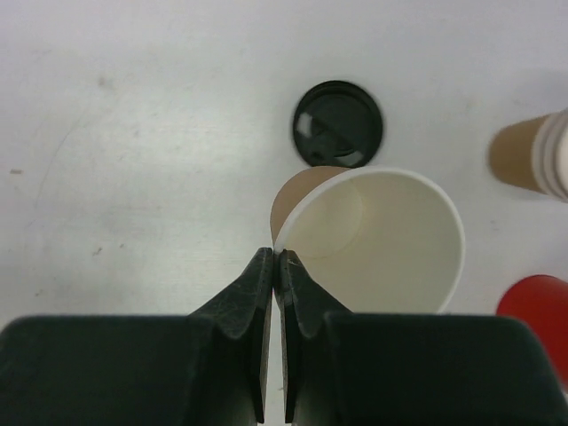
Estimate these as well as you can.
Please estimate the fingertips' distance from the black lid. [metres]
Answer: ~0.24 m
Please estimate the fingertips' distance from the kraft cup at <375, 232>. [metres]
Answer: ~0.09 m
